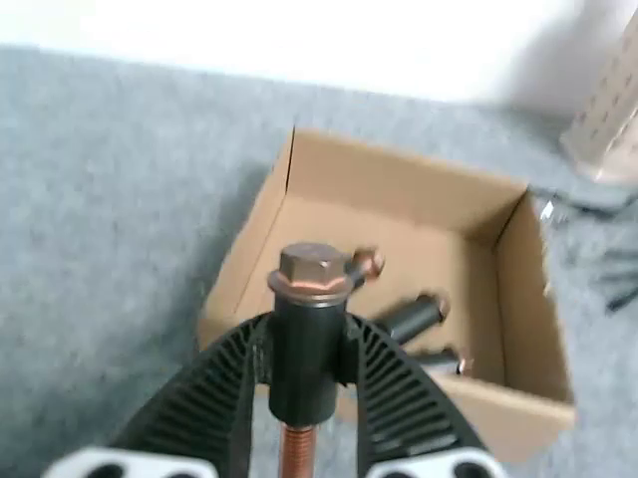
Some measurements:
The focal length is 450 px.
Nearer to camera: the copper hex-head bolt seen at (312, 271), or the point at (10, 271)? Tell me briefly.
Closer: the copper hex-head bolt seen at (312, 271)
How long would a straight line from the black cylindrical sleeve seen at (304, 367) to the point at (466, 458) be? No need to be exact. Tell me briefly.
Estimated: 5 cm.
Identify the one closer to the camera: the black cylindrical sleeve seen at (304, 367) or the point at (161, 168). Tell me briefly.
That's the black cylindrical sleeve seen at (304, 367).
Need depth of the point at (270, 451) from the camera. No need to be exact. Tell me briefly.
Roughly 19 cm.
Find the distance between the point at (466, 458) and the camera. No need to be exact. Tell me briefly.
Its depth is about 8 cm.
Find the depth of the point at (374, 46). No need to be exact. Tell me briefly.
Its depth is about 41 cm.
